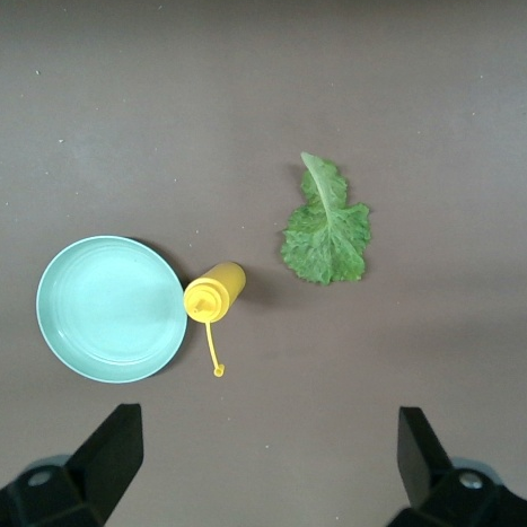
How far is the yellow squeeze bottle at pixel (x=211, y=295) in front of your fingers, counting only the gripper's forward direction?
Roughly 26.9cm.
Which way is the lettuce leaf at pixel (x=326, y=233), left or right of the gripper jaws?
Right.
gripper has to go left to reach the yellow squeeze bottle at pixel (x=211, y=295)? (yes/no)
Yes.
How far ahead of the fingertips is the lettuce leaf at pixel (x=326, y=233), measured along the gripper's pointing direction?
Roughly 40.3cm.
